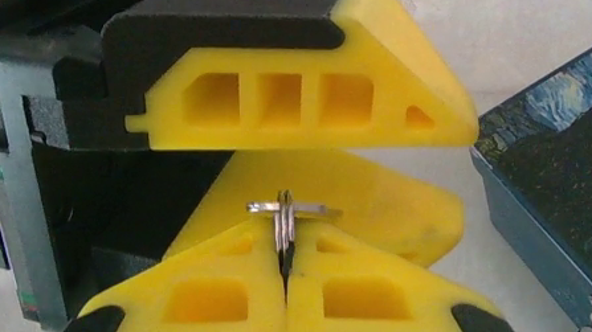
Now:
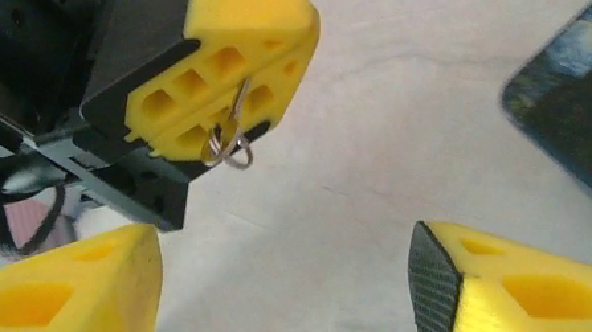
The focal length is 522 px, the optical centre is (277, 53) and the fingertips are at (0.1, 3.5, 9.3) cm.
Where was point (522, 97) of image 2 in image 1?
[494, 137]
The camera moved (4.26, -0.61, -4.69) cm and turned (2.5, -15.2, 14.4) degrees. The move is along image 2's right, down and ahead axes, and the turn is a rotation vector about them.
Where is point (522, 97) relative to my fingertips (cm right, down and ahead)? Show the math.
Match in image 1: (494, 137)
Lens distortion: small
With the camera's turn undone = (494, 137) rotated by (-2.5, 15.2, -14.4) degrees = (703, 91)
Parallax in x = 703 - 522 = 181 px
Pixels from centre = 703 - 277 = 426 px
Depth = (focal length * move right - pixels from centre * move ahead) / parallax = (522 * 4.26 - 426 * (-4.69)) / 181 = (2223.72 - (-1997.94)) / 181 = 4221.66 / 181 = 23.3 cm
Right of the camera = (x - centre x) * depth / focal length = (522 - 277) * 23.3 / 522 = 10.9 cm
Down from the camera = (y - centre y) * depth / focal length = (97 - 53) * 23.3 / 522 = 2.0 cm
Offset = (right, down, depth) - fingertips = (10.9, 2.0, 23.3) - (0.1, 3.5, 9.3) = (10.8, -1.5, 14.0) cm
Between the fingers? no
